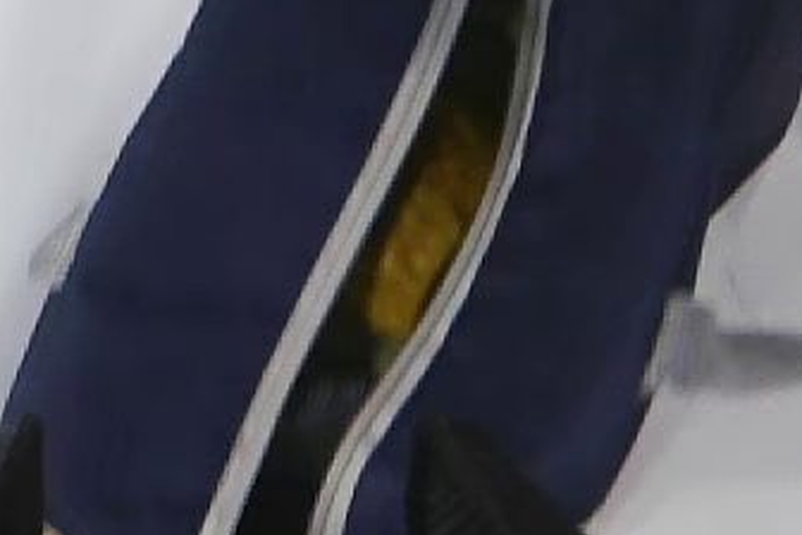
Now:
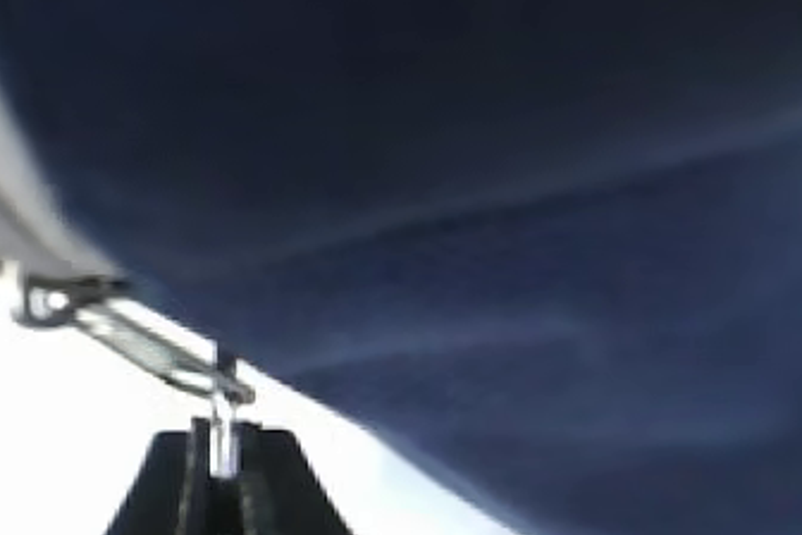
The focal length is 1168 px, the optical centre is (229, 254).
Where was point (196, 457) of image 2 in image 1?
on the gripper
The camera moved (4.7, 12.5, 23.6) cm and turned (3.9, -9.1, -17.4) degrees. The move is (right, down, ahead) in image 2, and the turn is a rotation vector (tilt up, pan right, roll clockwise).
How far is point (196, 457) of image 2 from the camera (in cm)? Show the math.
Same point in image 1: it moves with the camera, so can't triangulate
Depth by eye: about 10.8 cm
